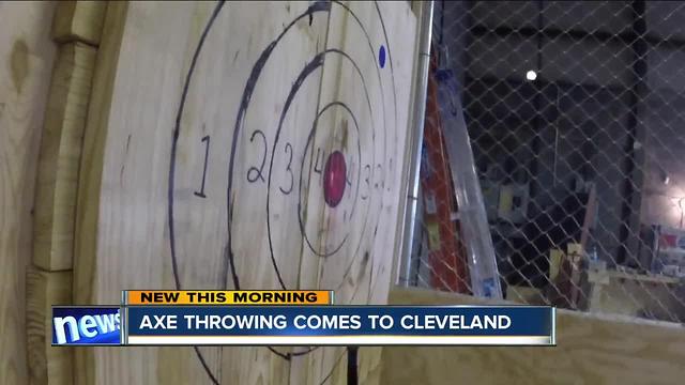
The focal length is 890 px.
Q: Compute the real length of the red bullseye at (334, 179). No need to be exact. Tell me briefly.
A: In real life, the red bullseye at (334, 179) is about 10 centimeters long.
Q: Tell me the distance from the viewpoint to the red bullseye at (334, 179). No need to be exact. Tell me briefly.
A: From the viewpoint of this photo, the red bullseye at (334, 179) is 160 centimeters away.
